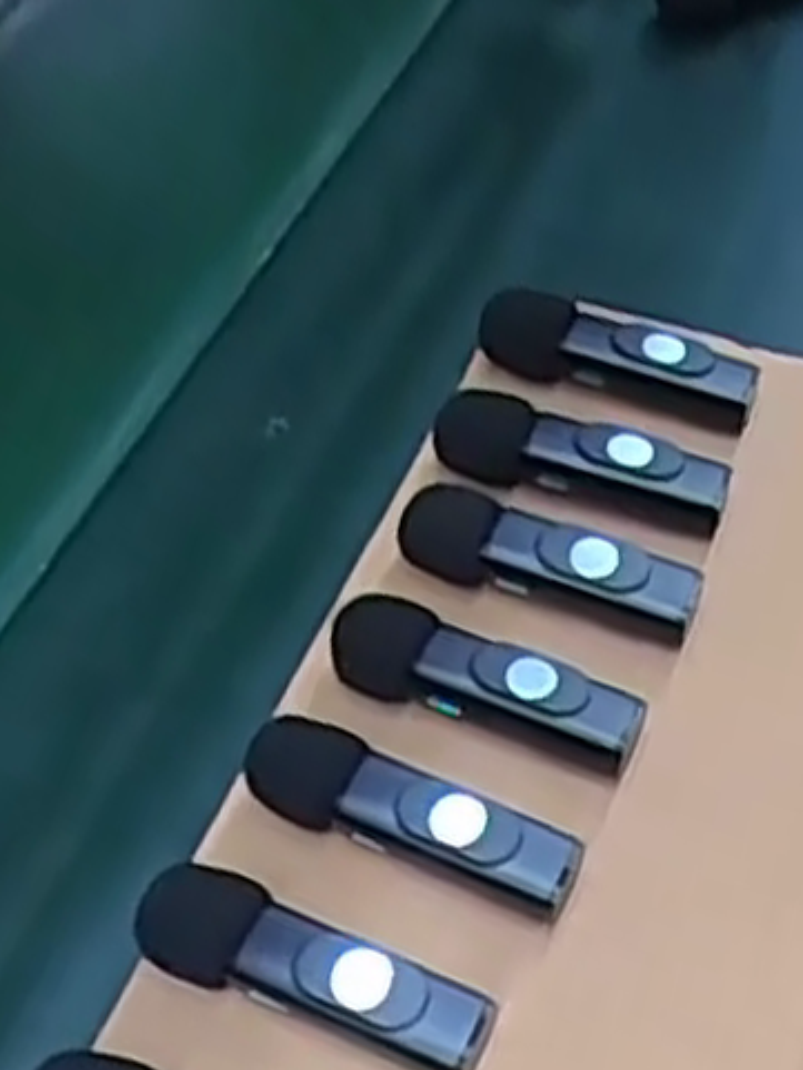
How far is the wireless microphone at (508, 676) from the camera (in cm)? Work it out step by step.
Edge pixels: (330, 630), (640, 732)
True span across the line of sight ≈ 6.4 cm
Span in pixels = √((640 - 330)² + (732 - 630)²) = 326 px
Focal length ≈ 1620 px
Depth = focal length · true span / span in pixels = 1620 · 6.4 / 326 = 31.8 cm
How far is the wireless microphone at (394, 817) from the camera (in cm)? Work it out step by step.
Edge pixels: (246, 751), (575, 875)
True span across the line of sight ≈ 6.5 cm
Span in pixels = √((575 - 246)² + (875 - 751)²) = 352 px
Depth = focal length · true span / span in pixels = 1620 · 6.5 / 352 = 29.9 cm
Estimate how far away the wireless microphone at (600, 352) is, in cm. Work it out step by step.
Edge pixels: (479, 320), (754, 395)
True span across the line of sight ≈ 6.5 cm
Span in pixels = √((754 - 479)² + (395 - 320)²) = 285 px
Depth = focal length · true span / span in pixels = 1620 · 6.5 / 285 = 36.9 cm
